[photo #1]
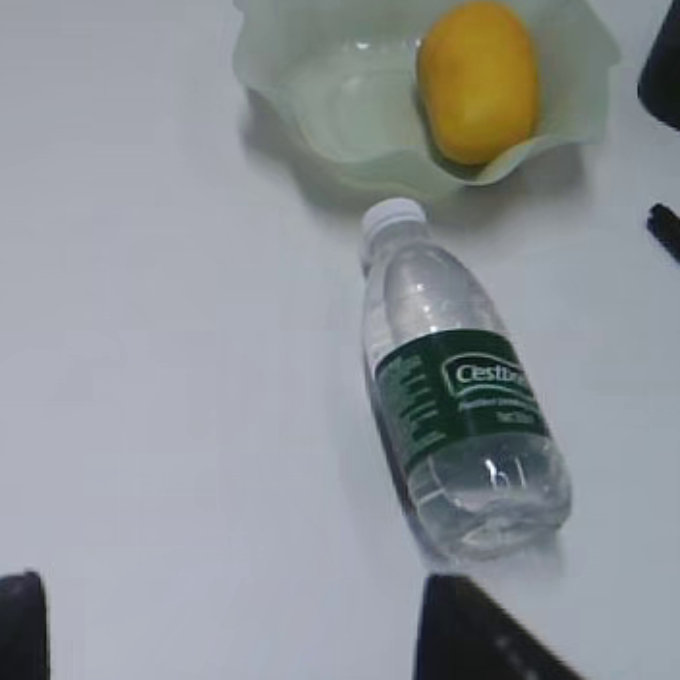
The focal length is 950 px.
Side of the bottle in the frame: right.
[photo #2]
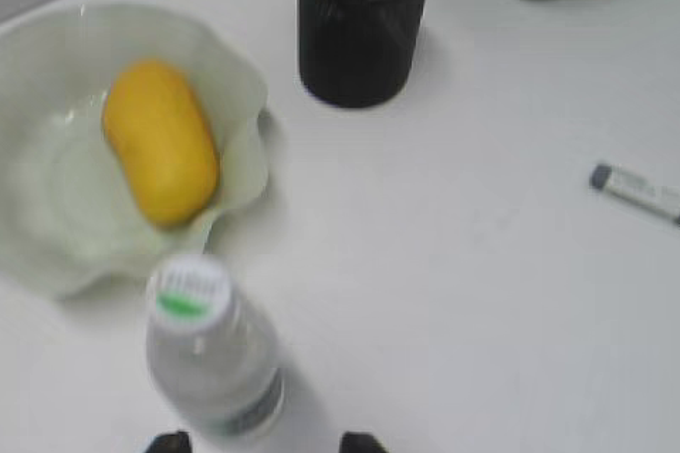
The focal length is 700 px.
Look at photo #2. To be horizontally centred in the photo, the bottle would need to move right.
